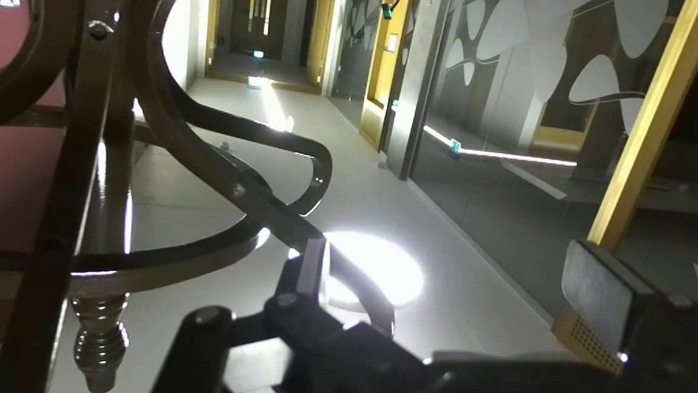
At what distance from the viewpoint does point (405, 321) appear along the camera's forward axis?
93.48 inches

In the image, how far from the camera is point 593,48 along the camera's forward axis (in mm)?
2449

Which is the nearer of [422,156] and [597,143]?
[597,143]

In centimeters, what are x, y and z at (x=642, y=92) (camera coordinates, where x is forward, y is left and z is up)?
(213.1, -146.0, 51.8)

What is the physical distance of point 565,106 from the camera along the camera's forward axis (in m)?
2.644

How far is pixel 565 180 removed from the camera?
263.4 cm

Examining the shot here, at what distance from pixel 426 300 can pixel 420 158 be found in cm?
222.2

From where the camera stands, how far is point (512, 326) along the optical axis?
2.535m

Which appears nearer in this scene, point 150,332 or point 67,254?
point 67,254

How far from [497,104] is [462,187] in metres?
0.776

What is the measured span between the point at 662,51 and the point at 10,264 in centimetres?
256.9

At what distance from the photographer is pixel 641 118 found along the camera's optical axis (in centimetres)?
205.8

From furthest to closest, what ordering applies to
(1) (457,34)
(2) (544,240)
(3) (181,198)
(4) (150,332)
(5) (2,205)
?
1. (1) (457,34)
2. (3) (181,198)
3. (2) (544,240)
4. (4) (150,332)
5. (5) (2,205)

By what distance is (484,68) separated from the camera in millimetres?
3530

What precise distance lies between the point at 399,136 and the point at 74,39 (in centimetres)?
475.6

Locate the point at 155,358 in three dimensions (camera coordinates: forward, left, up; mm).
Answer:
(1809, 792, -665)

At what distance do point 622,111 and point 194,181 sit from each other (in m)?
3.105

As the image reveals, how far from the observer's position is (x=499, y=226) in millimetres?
3228

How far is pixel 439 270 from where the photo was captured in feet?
9.866

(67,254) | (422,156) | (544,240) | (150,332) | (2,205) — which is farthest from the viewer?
(422,156)

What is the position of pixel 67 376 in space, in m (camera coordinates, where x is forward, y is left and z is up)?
(1.649, 1.049, -0.672)

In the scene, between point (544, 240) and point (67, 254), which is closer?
point (67, 254)

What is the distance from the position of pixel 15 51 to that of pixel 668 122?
2.739 metres
